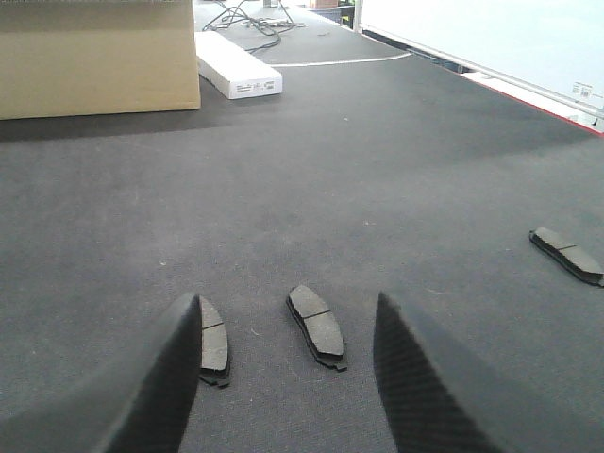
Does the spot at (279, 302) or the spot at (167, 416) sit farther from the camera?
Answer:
the spot at (279, 302)
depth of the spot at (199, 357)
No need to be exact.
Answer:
about 5 inches
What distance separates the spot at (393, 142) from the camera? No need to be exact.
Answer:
about 35 inches
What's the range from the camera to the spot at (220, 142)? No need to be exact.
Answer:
about 34 inches
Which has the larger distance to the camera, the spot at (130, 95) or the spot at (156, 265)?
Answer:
the spot at (130, 95)
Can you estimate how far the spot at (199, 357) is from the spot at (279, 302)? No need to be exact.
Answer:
about 15 inches
